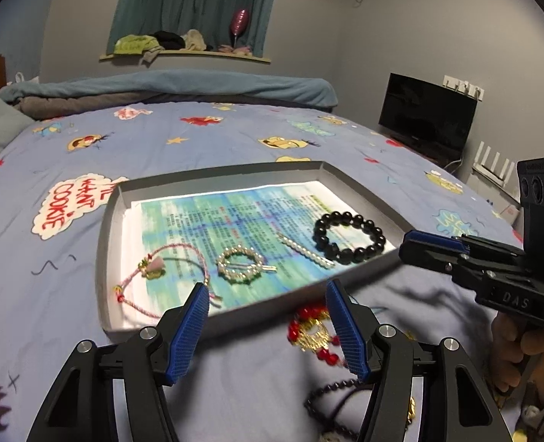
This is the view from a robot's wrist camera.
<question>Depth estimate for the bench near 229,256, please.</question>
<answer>Bench not found.</answer>
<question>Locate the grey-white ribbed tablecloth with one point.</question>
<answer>Grey-white ribbed tablecloth not found.</answer>
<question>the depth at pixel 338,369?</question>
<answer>13.0 cm.</answer>
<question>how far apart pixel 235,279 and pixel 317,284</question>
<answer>7.0 cm.</answer>
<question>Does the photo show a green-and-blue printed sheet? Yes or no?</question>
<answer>Yes.</answer>
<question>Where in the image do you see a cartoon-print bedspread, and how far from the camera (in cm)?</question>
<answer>230,136, 52.1 cm</answer>
